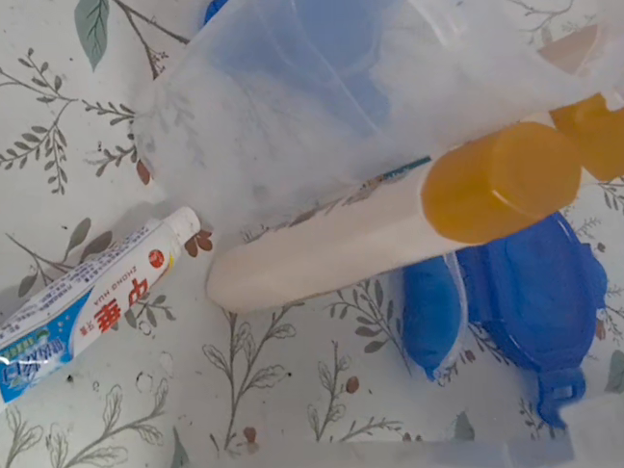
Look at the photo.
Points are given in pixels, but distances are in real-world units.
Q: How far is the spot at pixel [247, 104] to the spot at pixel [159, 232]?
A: That's roughly 57mm.
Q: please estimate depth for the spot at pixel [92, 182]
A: 227mm.
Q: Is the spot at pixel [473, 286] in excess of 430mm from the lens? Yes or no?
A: no
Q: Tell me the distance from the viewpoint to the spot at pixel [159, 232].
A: That's 227mm.
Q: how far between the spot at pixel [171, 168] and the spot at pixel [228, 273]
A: Close to 42mm.
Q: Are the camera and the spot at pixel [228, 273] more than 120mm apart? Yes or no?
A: yes
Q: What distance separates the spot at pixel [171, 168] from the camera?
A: 236mm or so.
